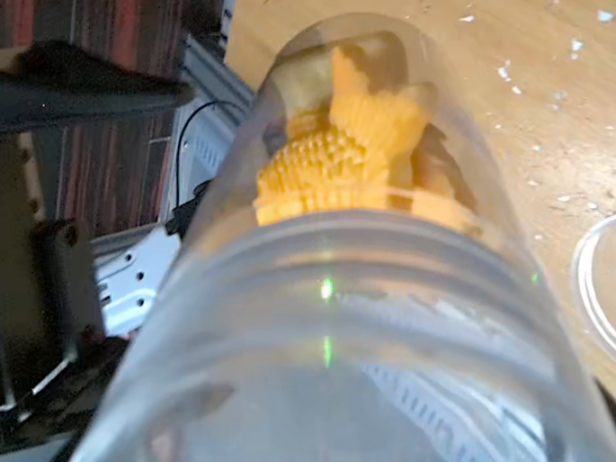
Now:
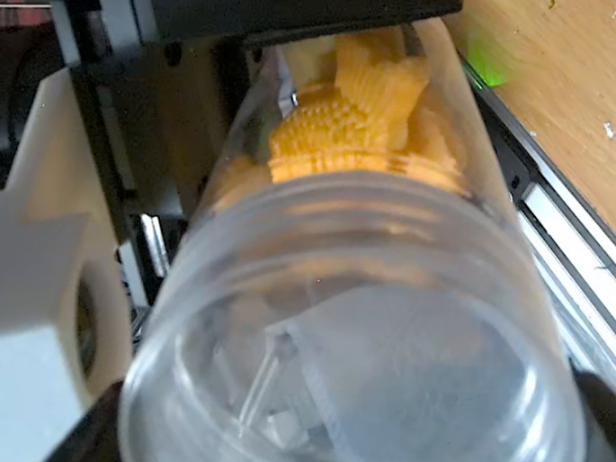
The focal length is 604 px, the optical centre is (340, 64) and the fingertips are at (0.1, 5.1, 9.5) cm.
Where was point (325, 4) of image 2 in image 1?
[95, 101]
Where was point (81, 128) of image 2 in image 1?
out of view
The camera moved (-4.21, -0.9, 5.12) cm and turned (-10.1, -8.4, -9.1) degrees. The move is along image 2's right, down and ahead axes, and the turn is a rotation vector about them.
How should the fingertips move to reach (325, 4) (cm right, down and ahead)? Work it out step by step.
Same point in image 1: (95, 101)
Lens distortion: small
Without the rotation = (95, 101) rotated by (10.1, 8.4, 9.1) degrees = (197, -36)
Parallax in x = 197 − 325 = -128 px
Pixels from centre = 197 − 340 = -143 px
Depth = (focal length × move right − pixels from centre × move ahead) ÷ parallax = (604 × (-4.21) − (-143) × 5.12) ÷ (-128) = (-2542.84 − (-732.16)) ÷ (-128) = -1810.68 ÷ (-128) = 14.1 cm
Right of the camera = (x − centre x) × depth ÷ focal length = (325 − 340) × 14.1 ÷ 604 = -0.4 cm
Down from the camera = (y − centre y) × depth ÷ focal length = (4 − 64) × 14.1 ÷ 604 = -1.4 cm
Offset = (right, down, depth) − fingertips = (-0.4, -1.4, 14.1) − (0.1, 5.1, 9.5) = (-0.5, -6.5, 4.6) cm
Between the fingers? no
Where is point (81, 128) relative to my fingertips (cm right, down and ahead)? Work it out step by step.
Same point in image 1: out of view, so can't triangulate
Depth ≈ 15.7 cm
Right of the camera ≈ -6.8 cm
Down from the camera ≈ 1.5 cm
Offset = (right, down, depth) − fingertips = (-6.8, 1.5, 15.7) − (0.1, 5.1, 9.5) = (-6.9, -3.6, 6.2) cm
Between the fingers? no
